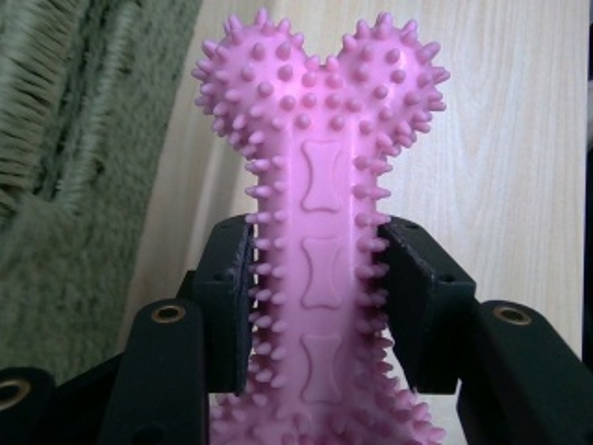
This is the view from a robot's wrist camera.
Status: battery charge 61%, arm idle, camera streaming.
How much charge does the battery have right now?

The battery charge is at 61%.

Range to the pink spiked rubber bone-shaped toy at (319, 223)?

76 mm

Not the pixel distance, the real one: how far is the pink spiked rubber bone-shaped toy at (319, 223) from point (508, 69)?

227 mm

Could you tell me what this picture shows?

A black two-fingered gripper is around a pink, spiky, bone-shaped toy above a pale wood-grain surface, with a green fringed textile on the left.

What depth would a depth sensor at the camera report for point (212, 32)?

228 mm

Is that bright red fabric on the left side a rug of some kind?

The fabric on the left is green rather than red, and it does look like a rug with a fringe.

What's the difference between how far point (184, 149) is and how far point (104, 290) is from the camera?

46 mm

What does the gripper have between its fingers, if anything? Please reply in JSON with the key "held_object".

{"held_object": "pink spiked bone-shaped toy"}

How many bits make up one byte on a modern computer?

Eight bits

